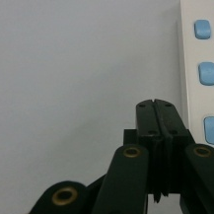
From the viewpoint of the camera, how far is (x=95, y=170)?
0.16m

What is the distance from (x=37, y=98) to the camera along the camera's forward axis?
0.20m

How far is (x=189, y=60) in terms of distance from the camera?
156 millimetres

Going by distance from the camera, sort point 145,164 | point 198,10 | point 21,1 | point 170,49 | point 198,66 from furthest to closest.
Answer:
point 21,1, point 170,49, point 198,10, point 198,66, point 145,164

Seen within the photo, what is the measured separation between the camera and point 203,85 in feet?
0.47

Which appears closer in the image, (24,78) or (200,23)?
(200,23)

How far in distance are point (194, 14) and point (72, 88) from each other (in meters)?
0.12

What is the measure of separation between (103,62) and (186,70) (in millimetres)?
81

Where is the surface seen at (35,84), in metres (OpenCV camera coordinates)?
(-0.065, -0.021, 0.206)

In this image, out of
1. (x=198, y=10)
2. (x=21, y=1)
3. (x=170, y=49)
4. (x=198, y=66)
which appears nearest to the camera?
(x=198, y=66)

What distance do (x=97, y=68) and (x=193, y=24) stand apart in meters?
0.09

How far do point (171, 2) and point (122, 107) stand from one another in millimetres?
132

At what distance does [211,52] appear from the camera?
6.06 inches

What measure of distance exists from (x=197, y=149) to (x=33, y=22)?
22.9 centimetres

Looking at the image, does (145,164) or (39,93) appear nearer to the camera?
(145,164)

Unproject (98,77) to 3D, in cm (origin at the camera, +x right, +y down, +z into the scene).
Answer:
(-0.6, -2.7, 19.6)

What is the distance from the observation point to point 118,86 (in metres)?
0.19

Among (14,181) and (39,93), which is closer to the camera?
(14,181)

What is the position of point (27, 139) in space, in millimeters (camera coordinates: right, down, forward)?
(-64, 26, 184)

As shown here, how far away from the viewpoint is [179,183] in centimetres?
7.6

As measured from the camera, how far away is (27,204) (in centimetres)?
16.2

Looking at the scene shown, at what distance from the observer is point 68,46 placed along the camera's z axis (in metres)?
0.22
